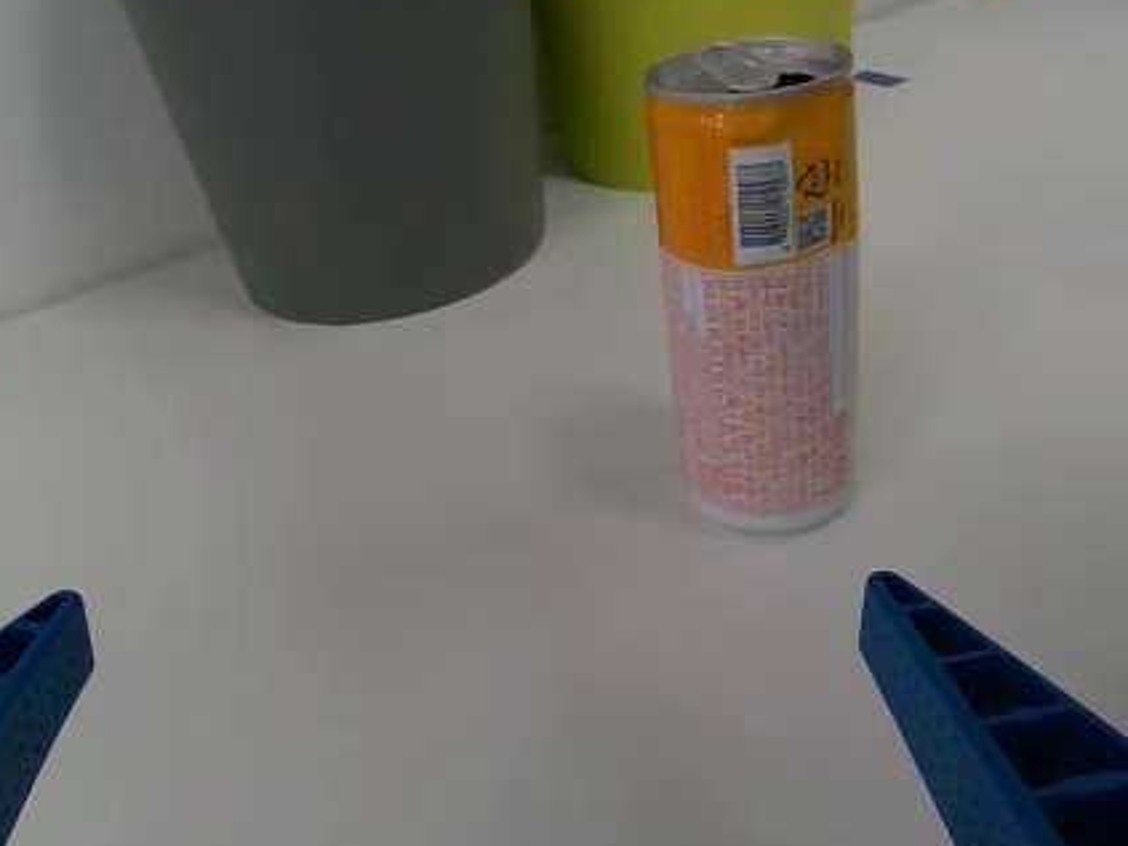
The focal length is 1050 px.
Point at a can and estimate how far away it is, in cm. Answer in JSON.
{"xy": [758, 286], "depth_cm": 26.5}
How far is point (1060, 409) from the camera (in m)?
0.33
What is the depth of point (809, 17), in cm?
51.0
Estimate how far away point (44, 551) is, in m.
0.35
